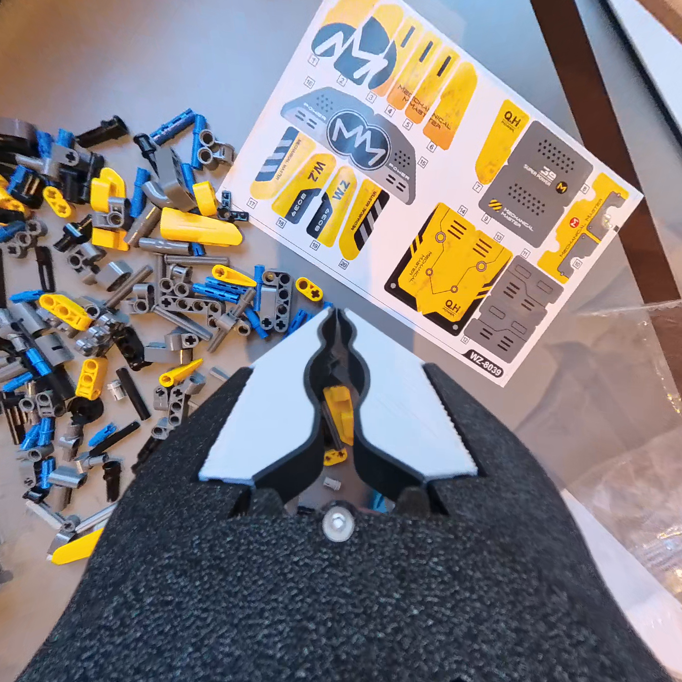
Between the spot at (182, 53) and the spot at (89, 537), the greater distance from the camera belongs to the spot at (89, 537).
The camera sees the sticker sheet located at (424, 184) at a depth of 152 mm.
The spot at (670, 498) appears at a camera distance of 106 mm.
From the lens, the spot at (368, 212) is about 152 mm away.
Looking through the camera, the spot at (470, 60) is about 144 mm away.
